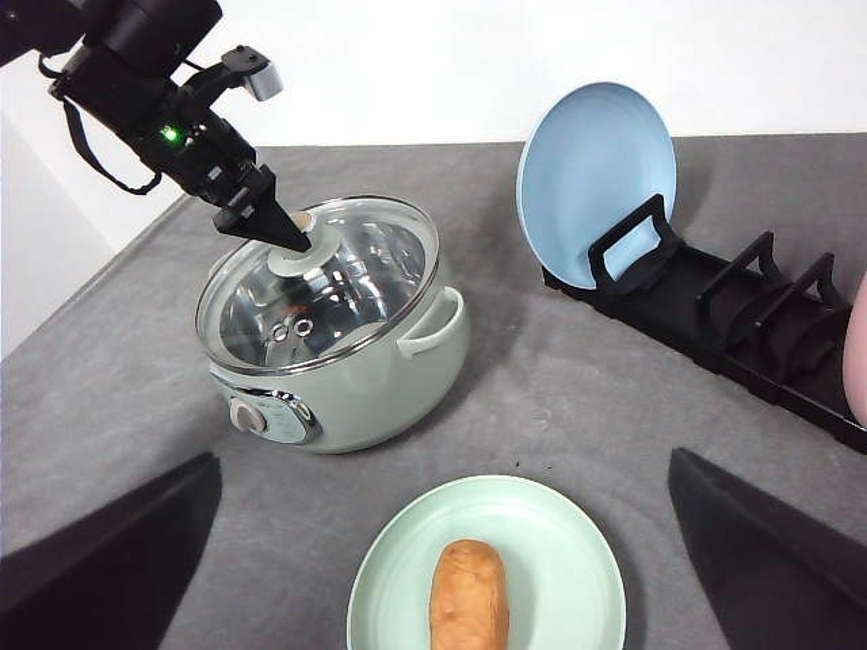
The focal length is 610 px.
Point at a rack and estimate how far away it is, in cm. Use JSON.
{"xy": [682, 312], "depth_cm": 59.9}
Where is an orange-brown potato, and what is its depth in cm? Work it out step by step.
Pixel: (468, 592)
Endpoints: (431, 594), (505, 594)
Span in the image = 505 − 431 = 74 px
Real span ≈ 5.1 cm
Depth = focal length × real span / span in the image = 610 × 5.1 / 74 = 42.0 cm
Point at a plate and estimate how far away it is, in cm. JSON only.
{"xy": [598, 156], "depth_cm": 62.9}
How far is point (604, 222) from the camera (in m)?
0.644
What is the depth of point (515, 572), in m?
0.465
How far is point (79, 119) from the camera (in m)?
0.437
